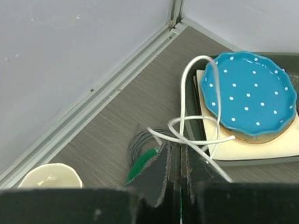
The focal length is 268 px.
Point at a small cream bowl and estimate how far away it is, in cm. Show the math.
Position in the image: (49, 177)
Opposite edges: (25, 175), (77, 175)
Apparent size = 77 - 25 = 52 px
Actual size: about 6.7 cm
Distance from the camera = focal length * actual size / apparent size = 268 * 6.7 / 52 = 34.5 cm
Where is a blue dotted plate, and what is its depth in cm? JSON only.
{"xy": [250, 95], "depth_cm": 54.0}
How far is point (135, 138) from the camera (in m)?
0.520
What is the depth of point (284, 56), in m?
0.614
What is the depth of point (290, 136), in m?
0.534
